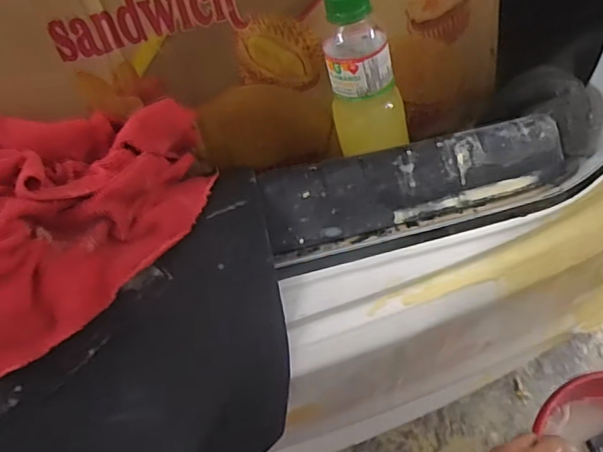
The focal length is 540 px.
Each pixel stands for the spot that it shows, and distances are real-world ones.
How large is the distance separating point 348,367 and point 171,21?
25.9 cm

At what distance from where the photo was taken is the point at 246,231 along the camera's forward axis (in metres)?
0.35

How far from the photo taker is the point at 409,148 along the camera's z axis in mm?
372

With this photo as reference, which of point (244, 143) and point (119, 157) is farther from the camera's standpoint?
point (244, 143)

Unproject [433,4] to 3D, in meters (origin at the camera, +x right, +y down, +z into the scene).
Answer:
(0.105, -0.175, 0.412)

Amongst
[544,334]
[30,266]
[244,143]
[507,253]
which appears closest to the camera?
[30,266]

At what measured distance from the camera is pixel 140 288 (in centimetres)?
33.3

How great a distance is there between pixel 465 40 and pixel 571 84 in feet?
0.35

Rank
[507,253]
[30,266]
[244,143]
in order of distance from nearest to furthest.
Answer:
[30,266] → [507,253] → [244,143]

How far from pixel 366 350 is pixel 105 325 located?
16.2cm

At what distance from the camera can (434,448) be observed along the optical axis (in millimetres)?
960

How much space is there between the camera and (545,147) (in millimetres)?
375

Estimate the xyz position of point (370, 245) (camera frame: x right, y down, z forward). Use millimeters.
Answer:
(48, 13, 368)

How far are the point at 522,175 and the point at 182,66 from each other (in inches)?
9.93

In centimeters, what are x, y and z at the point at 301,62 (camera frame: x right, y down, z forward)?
(0.1, -12.4, 40.2)

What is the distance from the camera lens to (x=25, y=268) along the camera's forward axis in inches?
12.51

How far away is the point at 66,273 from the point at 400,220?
0.21 m

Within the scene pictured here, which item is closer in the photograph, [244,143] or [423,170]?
[423,170]

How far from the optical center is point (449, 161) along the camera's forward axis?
1.214ft

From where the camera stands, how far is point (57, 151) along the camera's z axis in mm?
359

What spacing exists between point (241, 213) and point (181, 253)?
0.04 meters

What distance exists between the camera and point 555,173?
374mm
